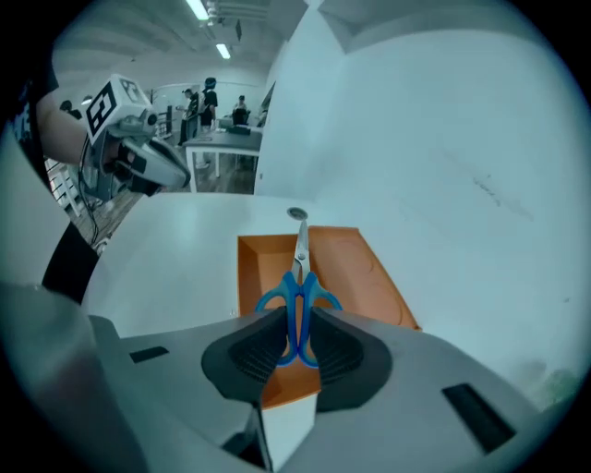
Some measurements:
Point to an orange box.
(x=355, y=272)
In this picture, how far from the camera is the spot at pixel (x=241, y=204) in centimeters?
42.1
